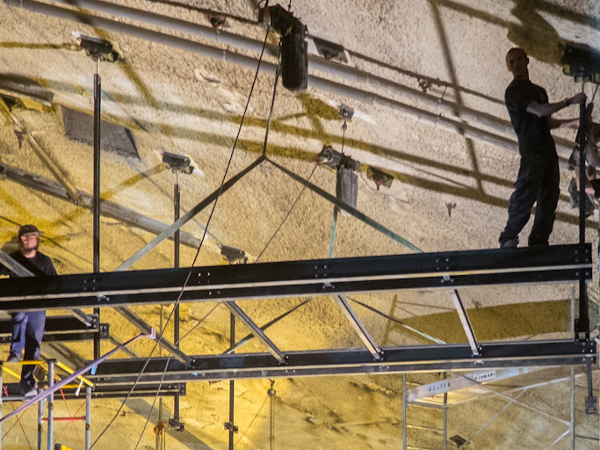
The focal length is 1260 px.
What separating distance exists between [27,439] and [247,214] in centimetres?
1036

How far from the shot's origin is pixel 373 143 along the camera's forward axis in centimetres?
972

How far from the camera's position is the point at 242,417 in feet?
62.6

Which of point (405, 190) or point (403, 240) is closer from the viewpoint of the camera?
point (403, 240)

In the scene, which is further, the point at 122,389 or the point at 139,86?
the point at 122,389

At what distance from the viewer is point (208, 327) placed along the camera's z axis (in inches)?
628

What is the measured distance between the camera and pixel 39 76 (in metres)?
10.6

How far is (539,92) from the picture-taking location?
7276 millimetres

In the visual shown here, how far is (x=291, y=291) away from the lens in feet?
26.5

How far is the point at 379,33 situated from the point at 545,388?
697cm

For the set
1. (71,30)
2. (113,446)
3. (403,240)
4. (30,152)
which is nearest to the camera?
(403,240)

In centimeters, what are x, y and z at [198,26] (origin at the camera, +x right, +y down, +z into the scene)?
(-69, -136, 865)

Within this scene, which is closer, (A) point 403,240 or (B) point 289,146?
(A) point 403,240

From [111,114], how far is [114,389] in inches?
140

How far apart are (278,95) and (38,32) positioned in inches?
76.7

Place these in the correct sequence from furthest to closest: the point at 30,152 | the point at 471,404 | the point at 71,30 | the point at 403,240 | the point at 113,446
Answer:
the point at 113,446 > the point at 471,404 > the point at 30,152 > the point at 71,30 > the point at 403,240

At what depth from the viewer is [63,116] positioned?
1136 centimetres

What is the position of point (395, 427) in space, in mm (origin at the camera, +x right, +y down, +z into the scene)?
(1340, 2831, 17474)

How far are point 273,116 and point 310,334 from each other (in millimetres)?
5199

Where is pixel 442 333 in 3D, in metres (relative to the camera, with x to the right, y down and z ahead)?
(1.52, 1.16, 13.32)

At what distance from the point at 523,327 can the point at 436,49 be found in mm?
5221

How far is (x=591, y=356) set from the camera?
32.3 ft

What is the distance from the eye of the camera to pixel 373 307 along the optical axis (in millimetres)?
13019
